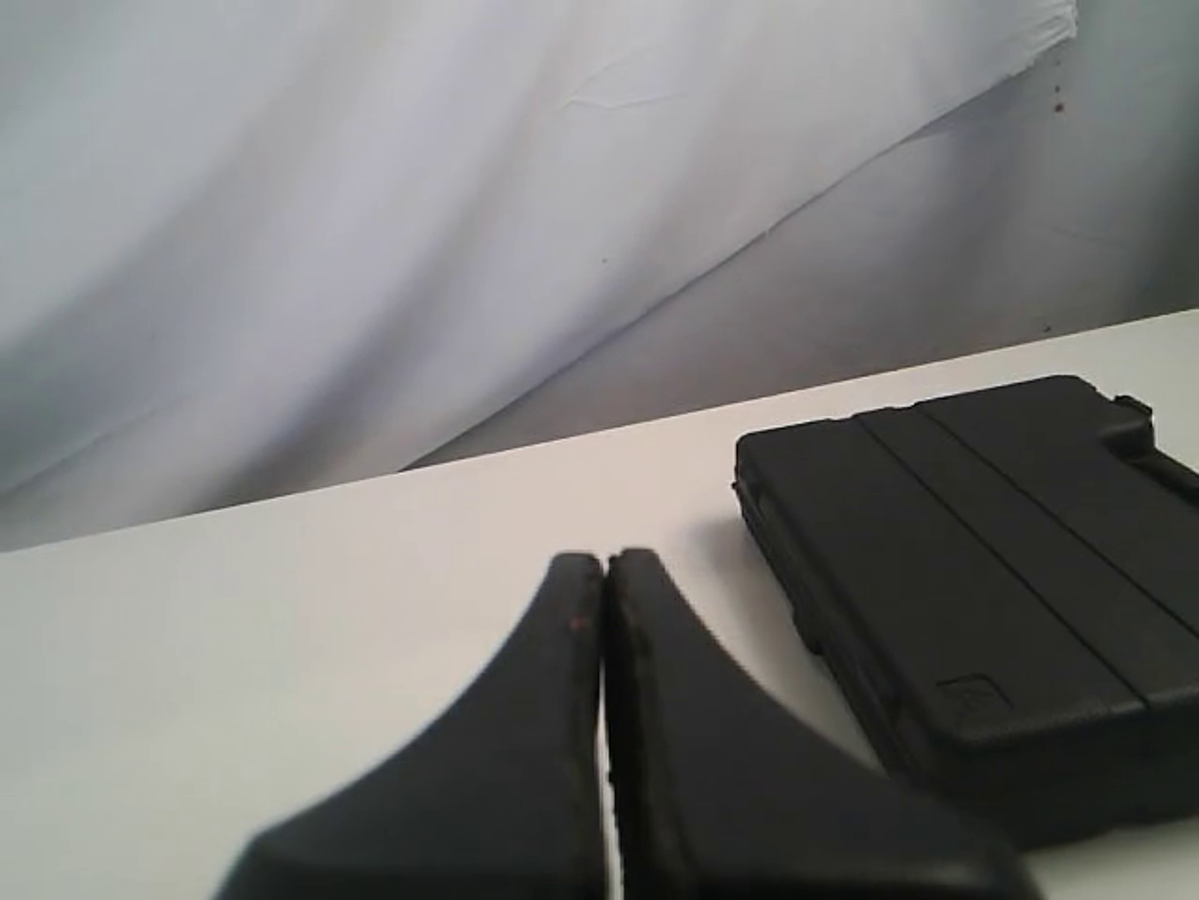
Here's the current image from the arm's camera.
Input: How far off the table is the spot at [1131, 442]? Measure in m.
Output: Its height is 0.05 meters.
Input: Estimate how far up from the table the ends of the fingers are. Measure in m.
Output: I'd estimate 0.22 meters.
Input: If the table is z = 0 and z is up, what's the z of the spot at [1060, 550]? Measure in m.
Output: It's 0.05 meters up.
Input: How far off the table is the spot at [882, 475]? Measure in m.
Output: It's 0.05 meters up.
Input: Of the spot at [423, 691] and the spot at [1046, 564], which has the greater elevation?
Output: The spot at [1046, 564] is higher.
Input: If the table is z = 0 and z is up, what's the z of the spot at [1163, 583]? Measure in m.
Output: It's 0.05 meters up.
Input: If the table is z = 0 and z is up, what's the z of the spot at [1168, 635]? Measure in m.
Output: Its height is 0.05 meters.
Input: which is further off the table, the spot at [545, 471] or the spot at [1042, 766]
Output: The spot at [1042, 766] is higher.
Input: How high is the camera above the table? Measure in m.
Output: It's 0.29 meters up.
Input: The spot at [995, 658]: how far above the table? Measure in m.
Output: Its height is 0.05 meters.
